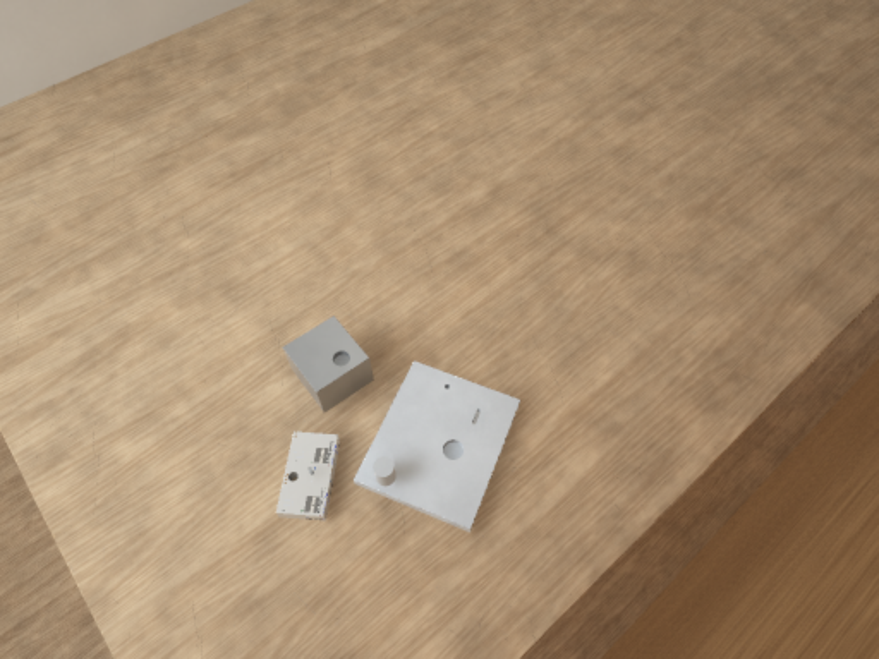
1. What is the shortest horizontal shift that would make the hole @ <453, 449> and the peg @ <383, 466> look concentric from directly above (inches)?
3
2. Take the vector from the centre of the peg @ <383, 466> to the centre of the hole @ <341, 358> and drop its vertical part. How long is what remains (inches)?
5
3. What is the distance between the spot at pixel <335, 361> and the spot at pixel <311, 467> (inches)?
5
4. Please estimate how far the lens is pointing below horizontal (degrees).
58
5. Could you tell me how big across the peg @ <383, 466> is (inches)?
1
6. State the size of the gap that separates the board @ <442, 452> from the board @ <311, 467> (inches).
1
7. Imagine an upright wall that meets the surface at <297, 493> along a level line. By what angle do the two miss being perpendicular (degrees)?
0
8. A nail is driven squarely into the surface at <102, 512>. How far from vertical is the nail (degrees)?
0
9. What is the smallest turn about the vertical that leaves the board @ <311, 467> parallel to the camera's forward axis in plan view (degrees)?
5
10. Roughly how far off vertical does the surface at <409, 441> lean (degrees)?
90
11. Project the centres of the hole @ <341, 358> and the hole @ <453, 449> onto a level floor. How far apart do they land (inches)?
6
